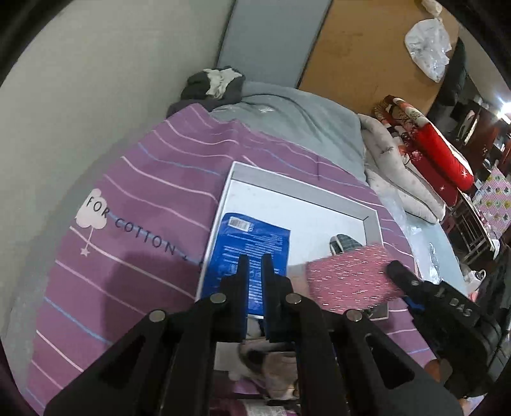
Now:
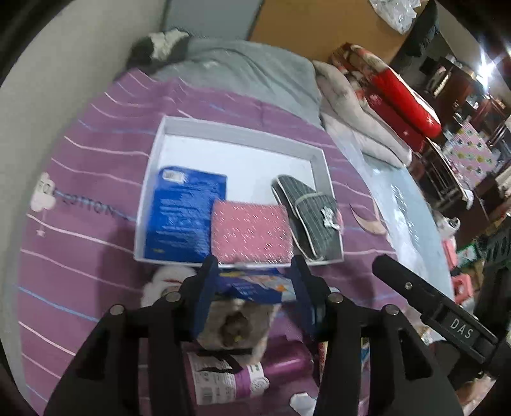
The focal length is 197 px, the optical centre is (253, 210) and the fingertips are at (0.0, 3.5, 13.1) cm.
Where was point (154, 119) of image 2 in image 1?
[218, 161]
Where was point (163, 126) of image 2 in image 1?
[232, 171]
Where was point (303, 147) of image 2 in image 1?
[358, 207]
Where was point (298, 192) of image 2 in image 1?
[354, 252]
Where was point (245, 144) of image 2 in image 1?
[304, 199]
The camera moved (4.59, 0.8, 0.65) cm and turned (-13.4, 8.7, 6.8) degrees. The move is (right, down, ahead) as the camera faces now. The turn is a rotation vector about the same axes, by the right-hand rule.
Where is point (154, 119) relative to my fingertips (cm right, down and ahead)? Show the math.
Match in image 1: (218, 161)
Lens distortion: too large to triangulate
Estimated depth: about 25.3 cm
Right of the camera: about -15.3 cm
Down from the camera: about -14.1 cm
From the fingertips = (right, down, depth) - fingertips = (-15.3, -14.1, 25.3) - (0.0, 3.5, 13.1) = (-15.3, -17.6, 12.2) cm
Between the fingers? no
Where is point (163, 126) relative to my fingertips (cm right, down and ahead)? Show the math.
Match in image 1: (232, 171)
Lens distortion: too large to triangulate
Estimated depth: about 23.5 cm
Right of the camera: about -12.4 cm
Down from the camera: about -11.8 cm
From the fingertips = (right, down, depth) - fingertips = (-12.4, -11.8, 23.5) - (0.0, 3.5, 13.1) = (-12.4, -15.3, 10.4) cm
Between the fingers? no
